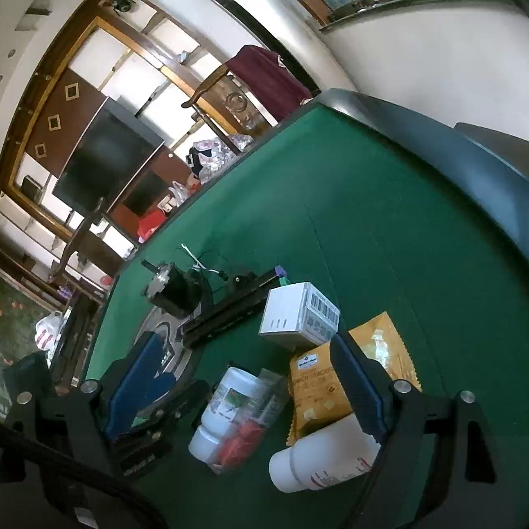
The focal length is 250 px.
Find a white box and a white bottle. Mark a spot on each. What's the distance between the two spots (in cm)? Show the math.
White box: pixel (299, 317), depth ≈ 14.1 cm
White bottle: pixel (335, 453), depth ≈ 9.1 cm
Difference across the image ≈ 6.1 cm
Depth difference = 14.1 - 9.1 = 5.0 cm
Straight-line distance = √(difference across the image² + depth difference²) = √(6.1² + 5.0²) = 7.9 cm
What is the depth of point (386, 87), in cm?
103.1
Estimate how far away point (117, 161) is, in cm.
190.8
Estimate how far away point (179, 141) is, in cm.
193.4
